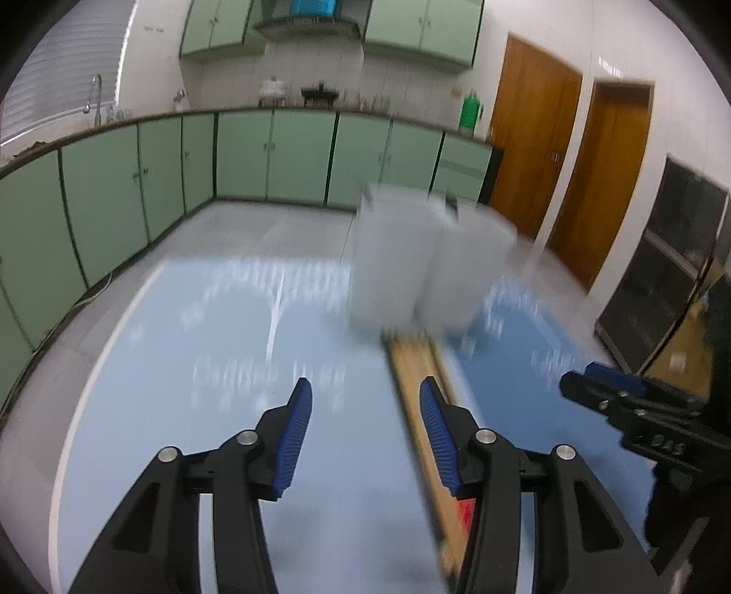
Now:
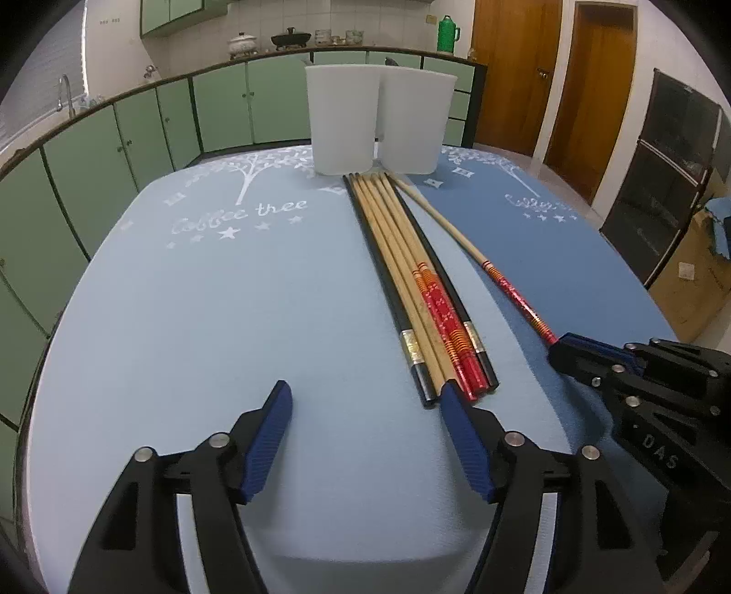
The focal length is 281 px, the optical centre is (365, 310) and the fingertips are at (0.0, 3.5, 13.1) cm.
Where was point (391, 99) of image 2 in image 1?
[445, 257]
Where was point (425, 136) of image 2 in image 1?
[469, 296]
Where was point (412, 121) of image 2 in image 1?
[461, 282]
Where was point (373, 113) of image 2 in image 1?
[423, 269]
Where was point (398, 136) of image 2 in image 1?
[444, 293]
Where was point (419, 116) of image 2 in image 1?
[469, 277]
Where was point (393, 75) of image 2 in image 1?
[450, 233]
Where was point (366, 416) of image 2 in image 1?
out of view
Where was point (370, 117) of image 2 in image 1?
[420, 272]
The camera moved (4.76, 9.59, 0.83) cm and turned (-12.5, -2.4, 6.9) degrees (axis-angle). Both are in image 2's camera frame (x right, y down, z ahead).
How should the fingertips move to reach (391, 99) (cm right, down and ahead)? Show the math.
Same point in image 1: (445, 257)
Lens distortion: too large to triangulate
Depth ≈ 21.2 cm
Right of the camera ≈ 2.5 cm
Down from the camera ≈ -20.2 cm
Offset = (right, down, depth) − fingertips = (2.5, -20.2, 21.2) − (0.0, 3.5, 13.1) = (2.5, -23.7, 8.1) cm
Between the fingers? no
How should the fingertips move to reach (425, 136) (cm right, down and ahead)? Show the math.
Same point in image 1: (469, 296)
Lens distortion: too large to triangulate
Depth ≈ 24.8 cm
Right of the camera ≈ 6.3 cm
Down from the camera ≈ -18.2 cm
Offset = (right, down, depth) − fingertips = (6.3, -18.2, 24.8) − (0.0, 3.5, 13.1) = (6.3, -21.7, 11.7) cm
Between the fingers? no
